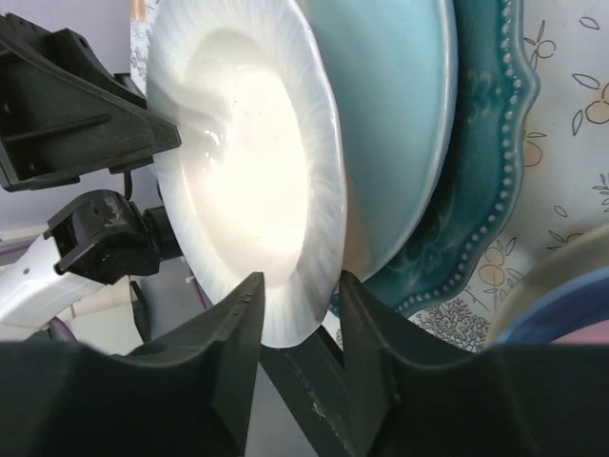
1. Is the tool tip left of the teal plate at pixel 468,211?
Yes
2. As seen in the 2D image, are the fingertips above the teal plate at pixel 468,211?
No.
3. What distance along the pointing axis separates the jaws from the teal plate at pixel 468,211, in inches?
Looks like 0.6 in.
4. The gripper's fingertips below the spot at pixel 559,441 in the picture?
No.
